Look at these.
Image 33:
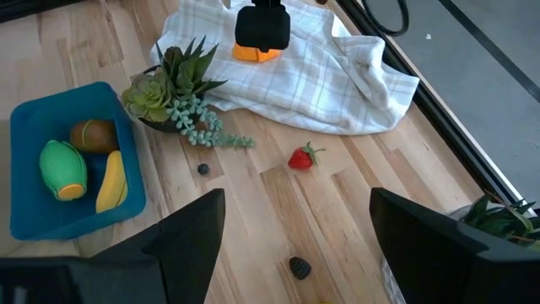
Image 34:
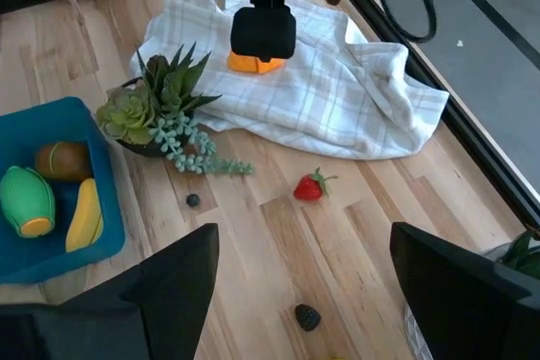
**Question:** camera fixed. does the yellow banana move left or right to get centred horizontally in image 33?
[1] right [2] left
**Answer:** 1

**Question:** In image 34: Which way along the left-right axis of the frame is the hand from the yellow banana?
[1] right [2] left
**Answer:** 1

